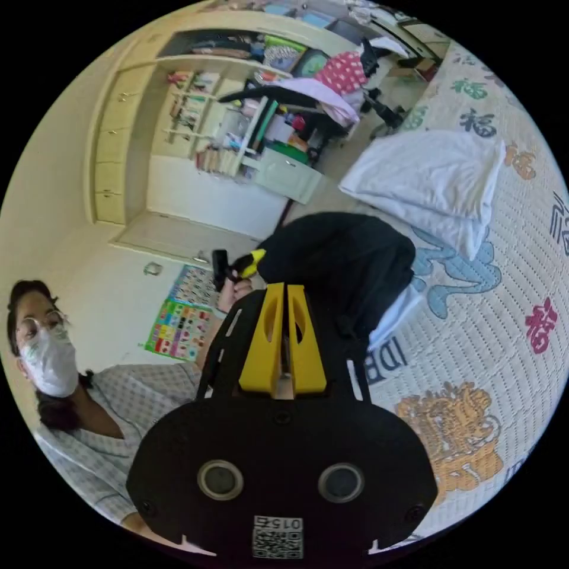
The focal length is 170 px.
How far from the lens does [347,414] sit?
4.4 centimetres

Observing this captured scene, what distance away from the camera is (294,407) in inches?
1.85

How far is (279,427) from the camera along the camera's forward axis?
41mm

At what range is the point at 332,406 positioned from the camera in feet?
0.15

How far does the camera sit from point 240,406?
4.7cm

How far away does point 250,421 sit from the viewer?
43 millimetres

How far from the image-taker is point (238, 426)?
0.135 feet
